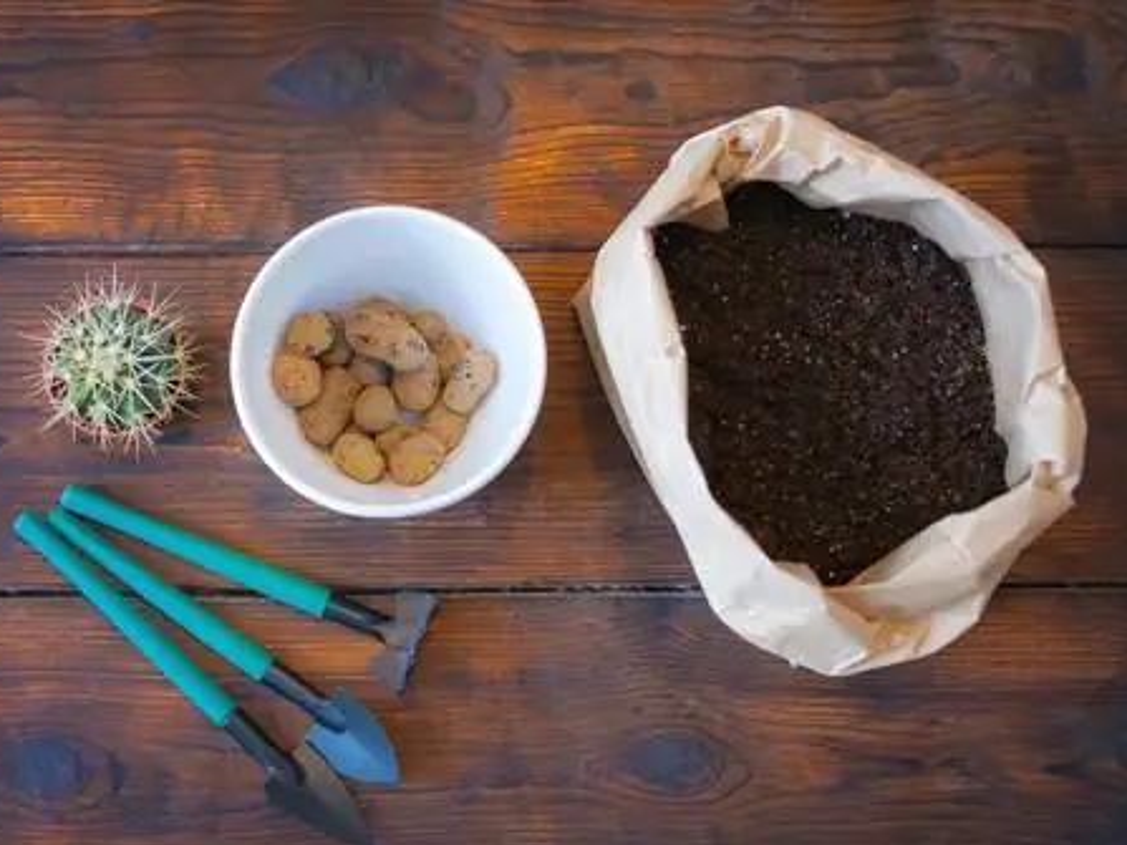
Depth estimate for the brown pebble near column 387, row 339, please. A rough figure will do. 107 cm
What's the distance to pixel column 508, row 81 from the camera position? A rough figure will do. 113 cm
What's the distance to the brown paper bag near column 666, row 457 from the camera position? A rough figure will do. 100 cm
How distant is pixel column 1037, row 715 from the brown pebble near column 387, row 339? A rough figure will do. 34 cm
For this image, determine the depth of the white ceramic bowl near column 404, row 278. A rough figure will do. 109 cm
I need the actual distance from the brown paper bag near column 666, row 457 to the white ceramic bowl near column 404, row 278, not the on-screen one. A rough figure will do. 16 cm
